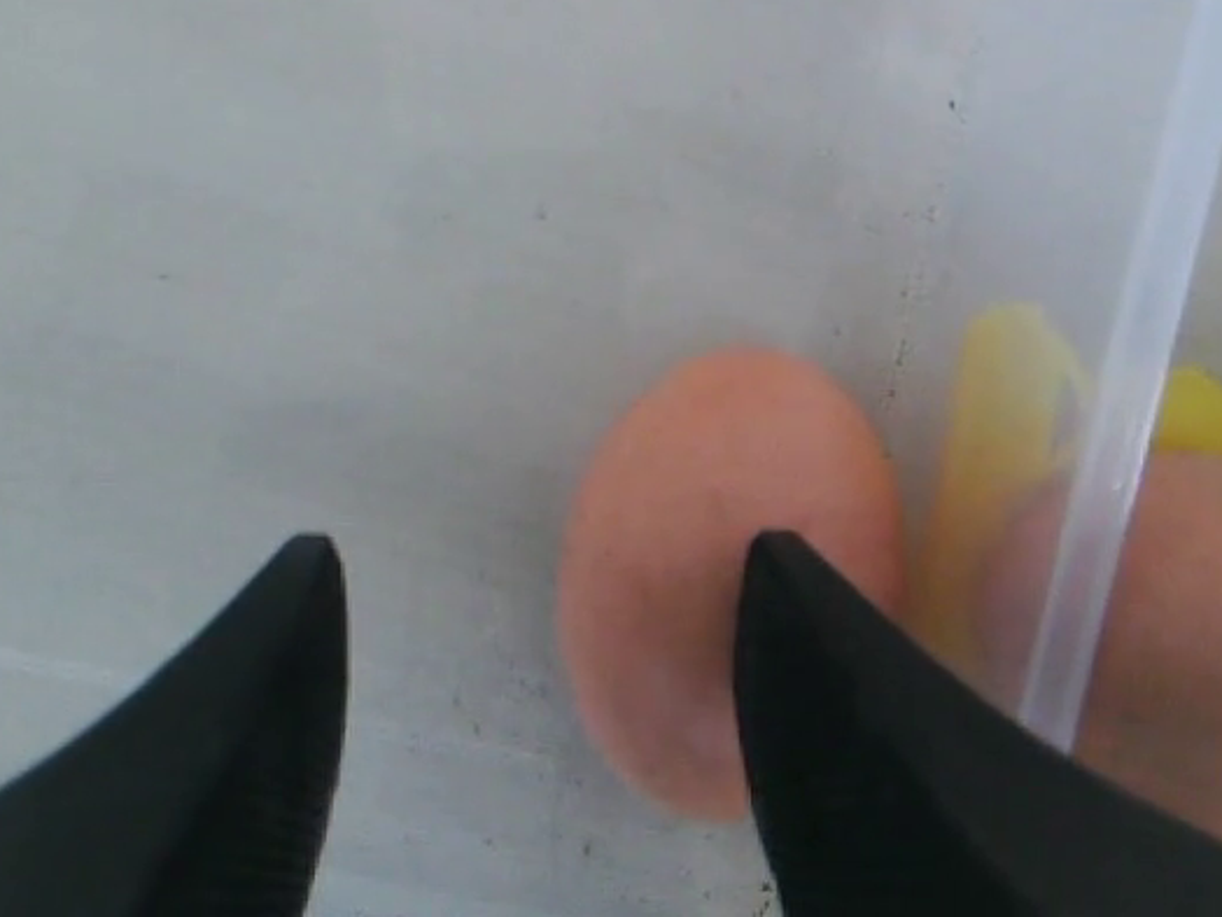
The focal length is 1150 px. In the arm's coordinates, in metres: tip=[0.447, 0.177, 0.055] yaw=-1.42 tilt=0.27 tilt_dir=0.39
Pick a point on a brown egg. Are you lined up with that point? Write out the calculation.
Brown egg: at (745, 444)
Spot straight below the gripper: (564, 539)
Error right in the picture: about 0.022 m
Error up in the picture: about 0.015 m
Picture right, in the arm's axes = (cos(yaw), sin(yaw)) = (cos(-1.42), sin(-1.42)) = (0.150, -0.989)
Picture up, in the arm's axes = (-sin(yaw), cos(yaw)) = (0.989, 0.150)
Move = error right * picture right + error up * picture up = 0.022 * (0.150, -0.989) + 0.015 * (0.989, 0.150) = (0.018, -0.020) m
Target = tip + move = (0.447, 0.177) + (0.018, -0.020) = (0.465, 0.157) m
Length of the move = sqrt(0.018^2 + (-0.020)^2) = 0.027 m
Lined up (within 0.02 m)? 0.027 >= 0.02, so no
